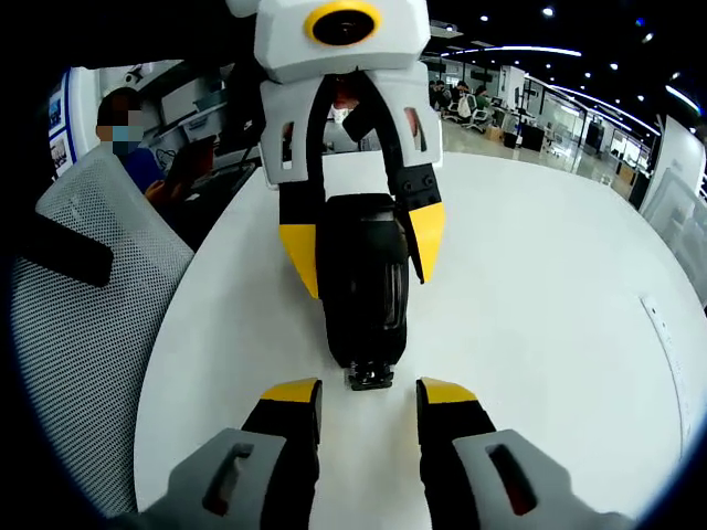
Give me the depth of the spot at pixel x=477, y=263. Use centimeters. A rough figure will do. About 20 cm.
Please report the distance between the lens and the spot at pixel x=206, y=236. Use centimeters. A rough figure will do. About 26 cm.
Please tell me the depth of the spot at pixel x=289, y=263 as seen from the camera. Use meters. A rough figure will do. About 0.21 m.
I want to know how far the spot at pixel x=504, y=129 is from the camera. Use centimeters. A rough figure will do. About 308 cm.
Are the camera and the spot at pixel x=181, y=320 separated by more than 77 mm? Yes.
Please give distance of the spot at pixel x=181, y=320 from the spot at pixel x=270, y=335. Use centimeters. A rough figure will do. About 10 cm.
